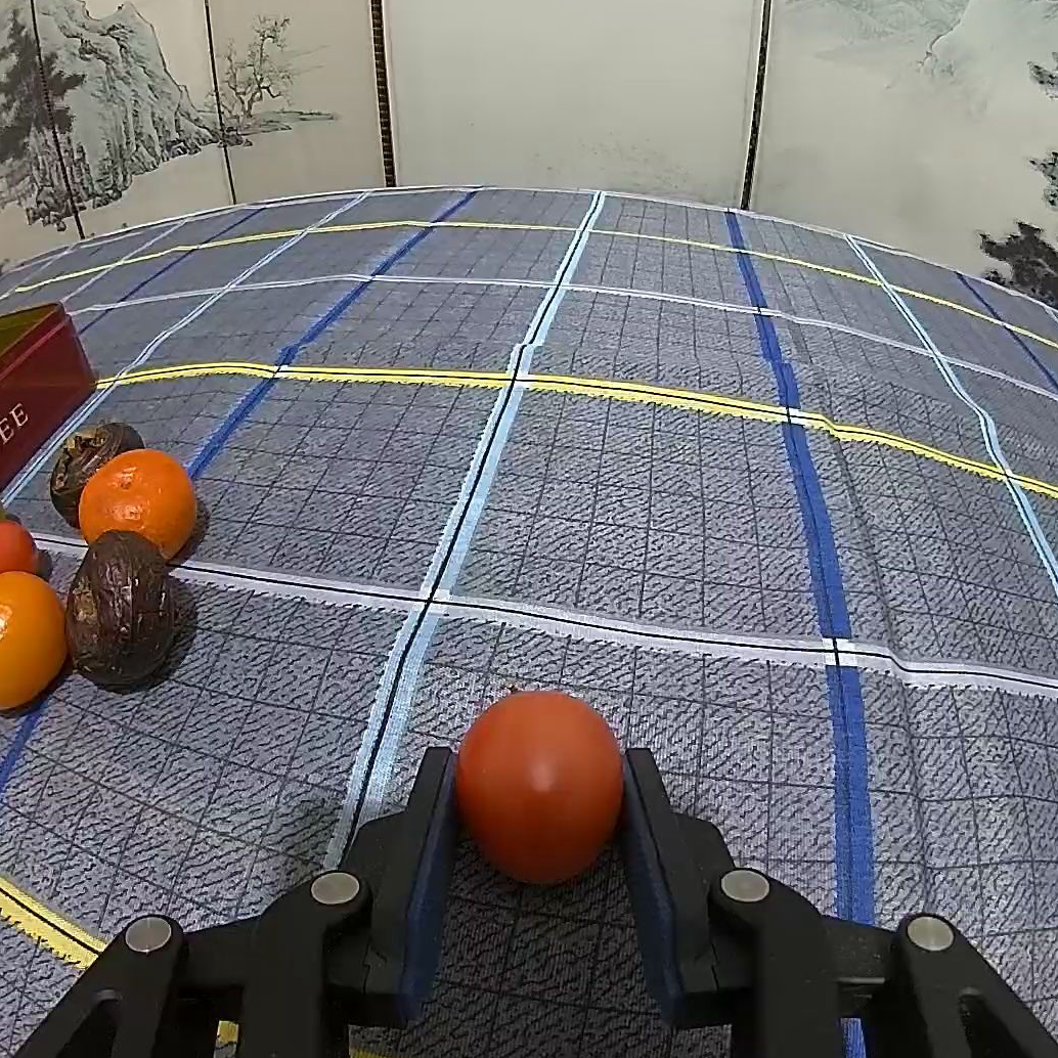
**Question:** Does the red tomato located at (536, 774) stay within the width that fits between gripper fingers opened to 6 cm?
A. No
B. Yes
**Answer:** B

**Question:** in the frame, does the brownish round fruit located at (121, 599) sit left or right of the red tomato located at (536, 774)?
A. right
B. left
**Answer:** B

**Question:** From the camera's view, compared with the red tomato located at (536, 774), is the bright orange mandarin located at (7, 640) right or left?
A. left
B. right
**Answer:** A

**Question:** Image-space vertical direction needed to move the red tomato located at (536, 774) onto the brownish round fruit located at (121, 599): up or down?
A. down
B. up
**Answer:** B

